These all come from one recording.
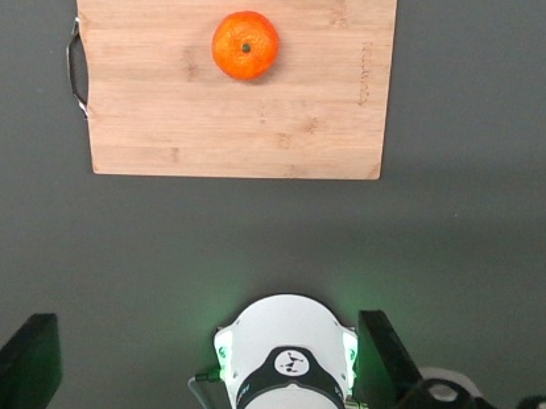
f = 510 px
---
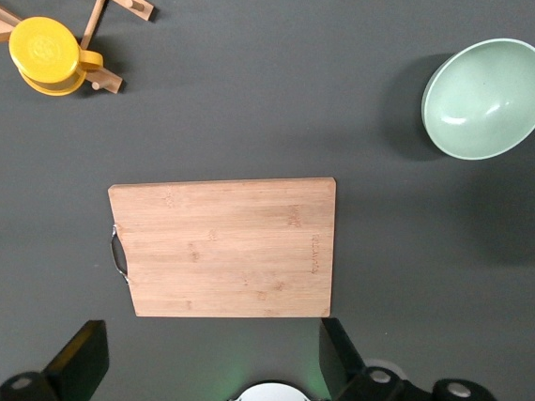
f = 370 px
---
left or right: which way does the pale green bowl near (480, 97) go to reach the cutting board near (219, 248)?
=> left
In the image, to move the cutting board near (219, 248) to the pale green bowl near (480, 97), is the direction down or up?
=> up
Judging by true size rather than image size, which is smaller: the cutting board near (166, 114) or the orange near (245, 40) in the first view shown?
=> the orange
